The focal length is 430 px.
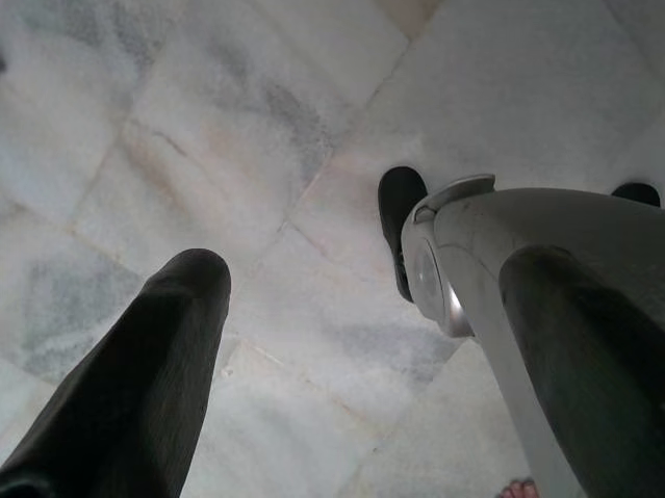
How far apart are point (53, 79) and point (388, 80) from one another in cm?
46.6

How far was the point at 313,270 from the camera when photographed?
0.612 metres

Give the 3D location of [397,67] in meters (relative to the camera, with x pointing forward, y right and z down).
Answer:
(0.554, 0.085, -0.240)

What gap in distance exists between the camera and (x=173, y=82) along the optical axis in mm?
578

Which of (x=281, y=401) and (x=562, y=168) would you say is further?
(x=281, y=401)

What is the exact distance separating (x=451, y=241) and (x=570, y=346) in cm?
13.8

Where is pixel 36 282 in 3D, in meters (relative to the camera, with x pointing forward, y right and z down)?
(0.645, -0.450, 0.051)

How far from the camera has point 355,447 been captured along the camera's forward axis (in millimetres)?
652

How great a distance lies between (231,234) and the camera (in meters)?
0.610

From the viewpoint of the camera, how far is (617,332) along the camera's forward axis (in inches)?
2.60

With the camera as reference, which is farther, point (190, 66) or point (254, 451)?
point (254, 451)

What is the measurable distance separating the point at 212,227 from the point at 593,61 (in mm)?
555

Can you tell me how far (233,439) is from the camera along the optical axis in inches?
26.26

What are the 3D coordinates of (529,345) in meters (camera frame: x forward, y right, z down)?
(0.089, 0.042, 0.021)

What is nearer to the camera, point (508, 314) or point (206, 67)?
point (508, 314)

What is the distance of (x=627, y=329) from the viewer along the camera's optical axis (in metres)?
0.066

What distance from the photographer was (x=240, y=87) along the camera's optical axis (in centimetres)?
57.3

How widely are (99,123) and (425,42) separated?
46.1 cm

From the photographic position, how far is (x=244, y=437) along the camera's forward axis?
2.182 ft

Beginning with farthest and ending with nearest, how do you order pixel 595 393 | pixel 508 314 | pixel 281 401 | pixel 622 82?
1. pixel 281 401
2. pixel 622 82
3. pixel 508 314
4. pixel 595 393

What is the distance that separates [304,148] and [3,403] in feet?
2.077

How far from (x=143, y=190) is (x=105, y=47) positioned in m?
0.199

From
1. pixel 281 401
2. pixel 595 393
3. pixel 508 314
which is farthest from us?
pixel 281 401
